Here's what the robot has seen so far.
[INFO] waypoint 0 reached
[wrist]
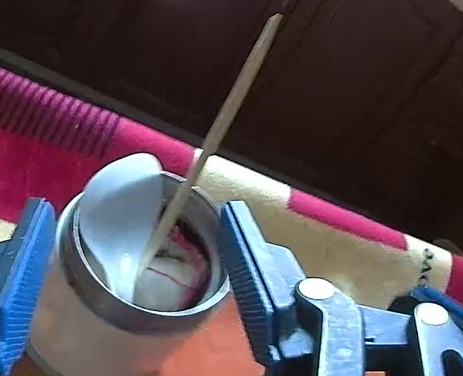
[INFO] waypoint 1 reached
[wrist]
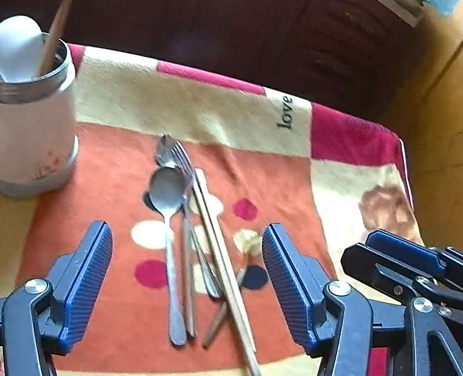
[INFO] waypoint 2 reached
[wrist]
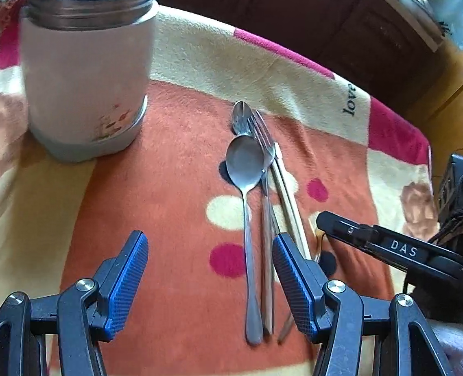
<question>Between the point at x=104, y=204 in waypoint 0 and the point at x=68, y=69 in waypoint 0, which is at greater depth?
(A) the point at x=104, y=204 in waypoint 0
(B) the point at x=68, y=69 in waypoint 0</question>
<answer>B</answer>
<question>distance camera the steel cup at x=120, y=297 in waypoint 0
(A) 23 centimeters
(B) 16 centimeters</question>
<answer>B</answer>
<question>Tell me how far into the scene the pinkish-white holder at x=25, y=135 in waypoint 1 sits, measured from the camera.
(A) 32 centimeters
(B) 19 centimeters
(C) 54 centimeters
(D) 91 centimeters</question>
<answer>B</answer>
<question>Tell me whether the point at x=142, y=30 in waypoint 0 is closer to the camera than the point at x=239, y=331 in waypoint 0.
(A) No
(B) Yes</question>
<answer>A</answer>
